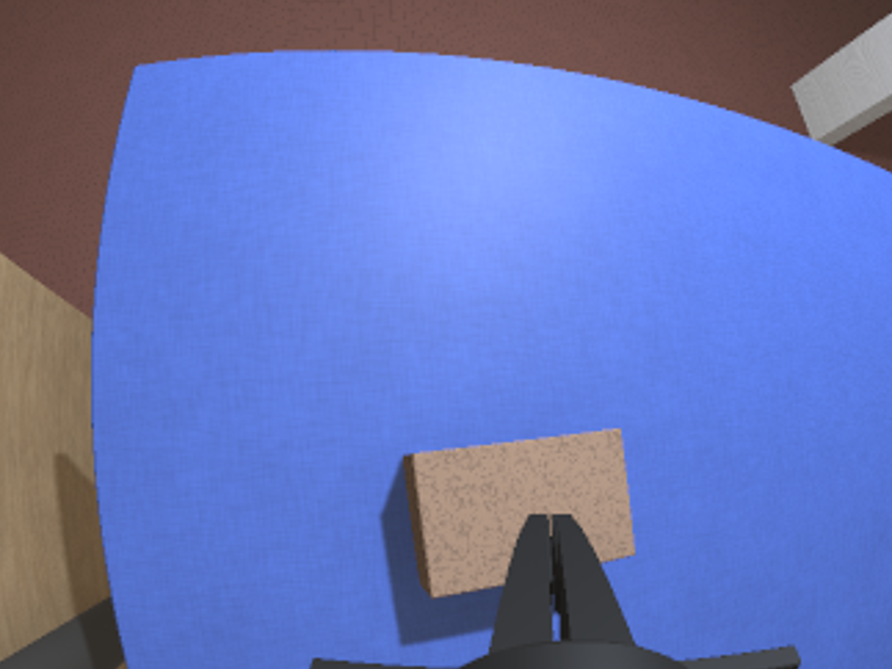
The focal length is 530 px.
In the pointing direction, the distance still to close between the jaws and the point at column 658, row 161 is 0.289 m.
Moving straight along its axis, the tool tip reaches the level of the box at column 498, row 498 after 0.082 m.
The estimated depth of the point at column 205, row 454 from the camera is 0.246 m.
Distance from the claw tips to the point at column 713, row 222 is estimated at 0.316 m.
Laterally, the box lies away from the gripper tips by 0.017 m left.
